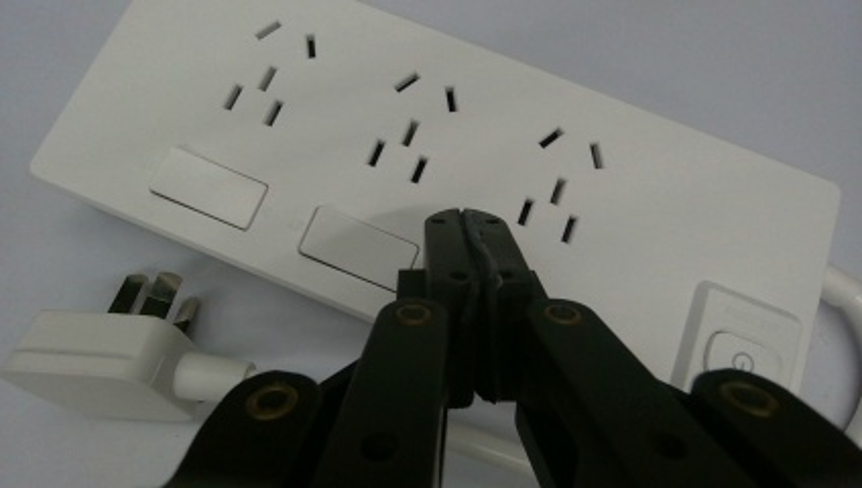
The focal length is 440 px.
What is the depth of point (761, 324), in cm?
11.4
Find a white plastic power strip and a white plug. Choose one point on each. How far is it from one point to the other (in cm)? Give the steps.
White plastic power strip: at (277, 127), depth ≈ 12.2 cm
White plug: at (112, 364), depth ≈ 9.7 cm
Gap across the image ≈ 6.6 cm
Depth gap = 12.2 - 9.7 = 2.5 cm
Straight-line distance = √(gap across the image² + depth gap²) = √(6.6² + 2.5²) = 7.1 cm
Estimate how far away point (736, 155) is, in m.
0.124
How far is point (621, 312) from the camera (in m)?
0.115
